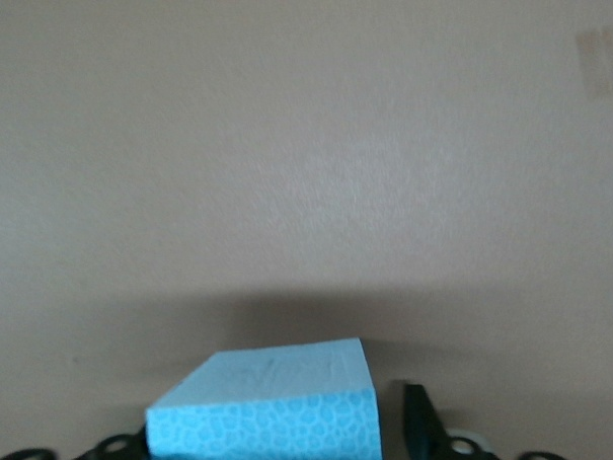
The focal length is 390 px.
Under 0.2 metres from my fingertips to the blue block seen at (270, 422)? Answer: yes
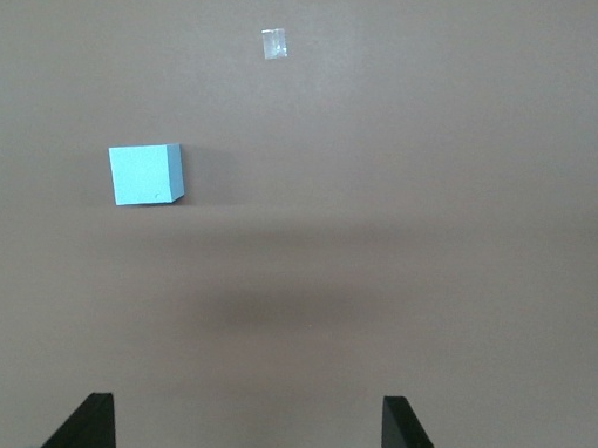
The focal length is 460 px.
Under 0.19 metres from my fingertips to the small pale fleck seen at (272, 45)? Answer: no
